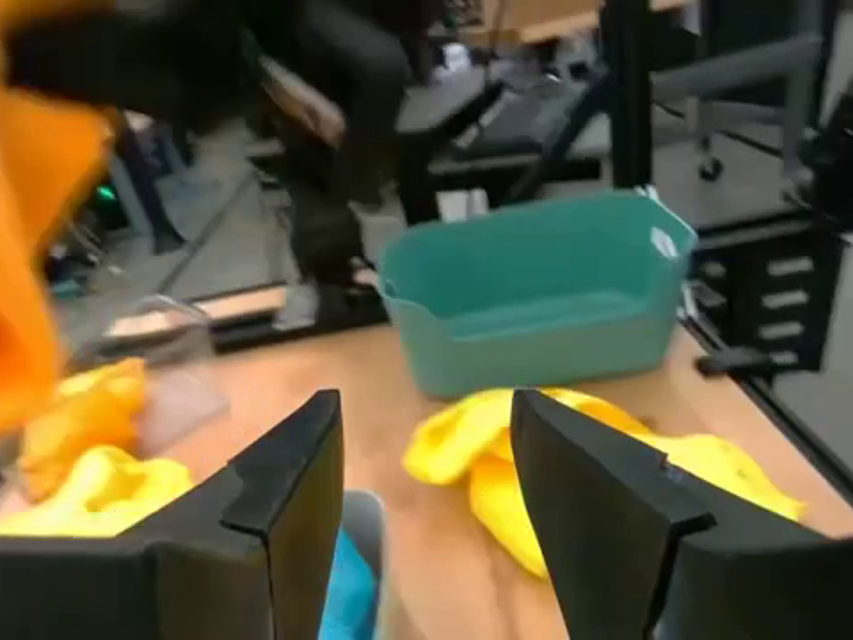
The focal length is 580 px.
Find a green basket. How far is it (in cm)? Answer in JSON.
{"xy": [532, 292], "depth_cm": 65.6}
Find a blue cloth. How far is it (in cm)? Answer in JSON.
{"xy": [349, 605], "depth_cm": 31.9}
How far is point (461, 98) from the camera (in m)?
1.186
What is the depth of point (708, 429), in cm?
44.9
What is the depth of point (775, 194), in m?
2.599
